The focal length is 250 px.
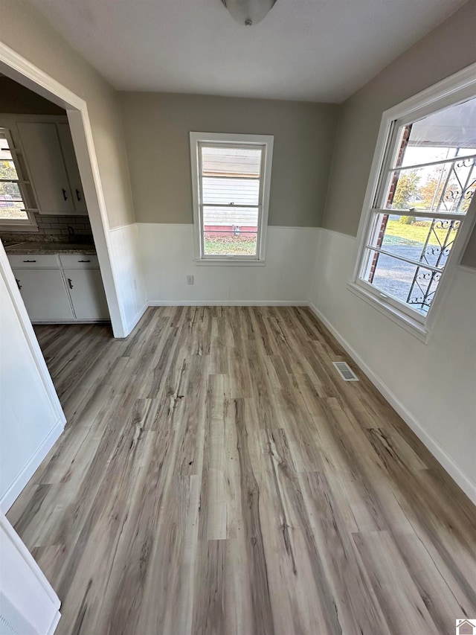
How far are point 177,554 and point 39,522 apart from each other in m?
0.68

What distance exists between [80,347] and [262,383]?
190 cm

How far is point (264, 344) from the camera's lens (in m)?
2.69

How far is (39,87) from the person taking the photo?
1552 mm

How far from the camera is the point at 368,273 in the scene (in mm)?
2416

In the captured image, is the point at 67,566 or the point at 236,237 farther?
the point at 236,237

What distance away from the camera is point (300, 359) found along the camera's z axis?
2.45 meters

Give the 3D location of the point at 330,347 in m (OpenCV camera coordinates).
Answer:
(1.00, 0.32, 2.67)

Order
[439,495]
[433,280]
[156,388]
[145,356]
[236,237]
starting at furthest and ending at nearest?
[236,237], [145,356], [156,388], [433,280], [439,495]

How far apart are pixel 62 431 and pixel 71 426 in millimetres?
56

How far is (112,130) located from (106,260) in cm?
134

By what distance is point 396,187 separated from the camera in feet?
6.73

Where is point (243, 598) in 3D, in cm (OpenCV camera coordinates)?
(2, 109, 96)

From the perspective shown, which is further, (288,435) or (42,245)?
(42,245)

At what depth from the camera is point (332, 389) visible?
2.07 m

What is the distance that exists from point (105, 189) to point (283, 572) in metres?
3.00

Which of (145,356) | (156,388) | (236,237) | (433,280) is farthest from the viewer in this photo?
(236,237)

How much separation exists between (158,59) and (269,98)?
1241 millimetres

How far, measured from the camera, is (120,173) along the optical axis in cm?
269

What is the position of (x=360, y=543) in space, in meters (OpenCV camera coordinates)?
(0.56, 1.03, 1.13)

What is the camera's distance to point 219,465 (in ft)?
4.72

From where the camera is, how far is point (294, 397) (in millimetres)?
1962

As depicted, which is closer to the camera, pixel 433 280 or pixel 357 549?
pixel 357 549
